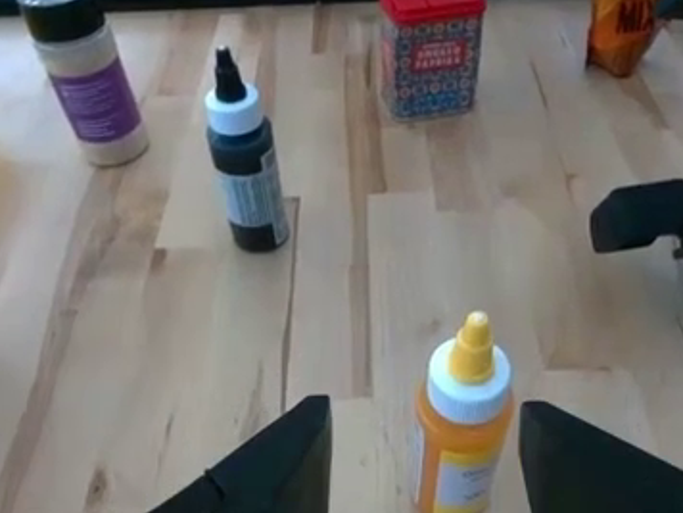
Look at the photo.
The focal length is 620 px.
Query: I'm wondering whether the purple label at pixel column 93, row 95 is less wide than 7.1 centimetres. Write 1 for yes and 0 for no.
Result: 1
Query: Which one is more in the foreground, the small yellow bottle at pixel column 465, row 402 or the purple label at pixel column 93, row 95?
Result: The small yellow bottle
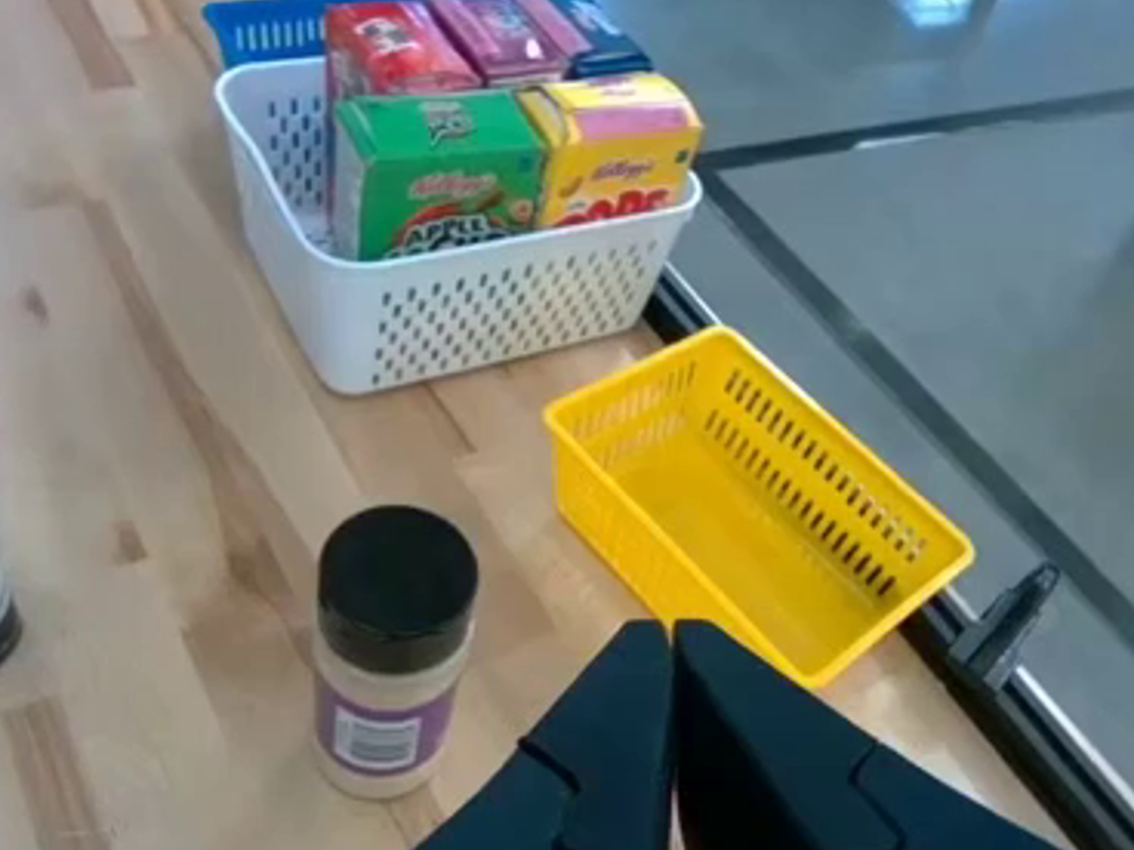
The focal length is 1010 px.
Query: I'm wondering whether the jar at pixel column 399, row 565 is less wide than 6.9 centimetres. Write 1 for yes and 0 for no.
Result: 1
Query: Which one is more in the foreground, the yellow bin at pixel column 768, row 537 or the jar at pixel column 399, row 565?
Result: The jar
